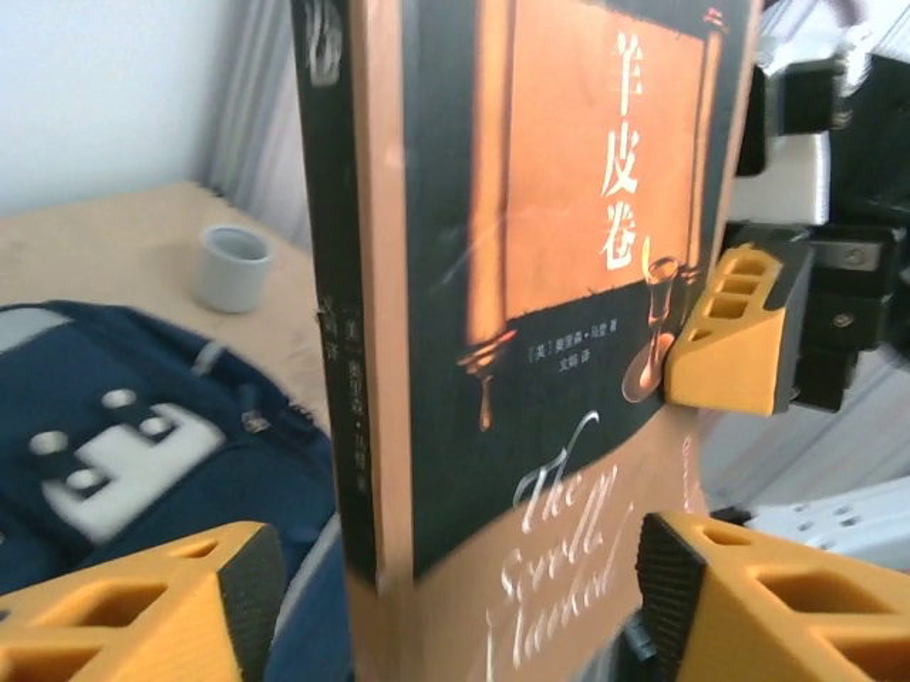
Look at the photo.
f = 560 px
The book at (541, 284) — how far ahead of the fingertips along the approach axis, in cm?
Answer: 3.3 cm.
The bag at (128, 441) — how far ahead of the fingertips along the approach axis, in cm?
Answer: 24.4 cm.
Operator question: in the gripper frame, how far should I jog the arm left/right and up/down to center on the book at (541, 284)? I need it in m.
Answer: 0.017 m to the right; 0.034 m up.
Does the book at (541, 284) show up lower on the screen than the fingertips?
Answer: No.
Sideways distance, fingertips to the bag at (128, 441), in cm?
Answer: 22.8 cm to the left.
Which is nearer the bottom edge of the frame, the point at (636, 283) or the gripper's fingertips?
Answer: The gripper's fingertips.
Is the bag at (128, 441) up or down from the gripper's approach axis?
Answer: Down.
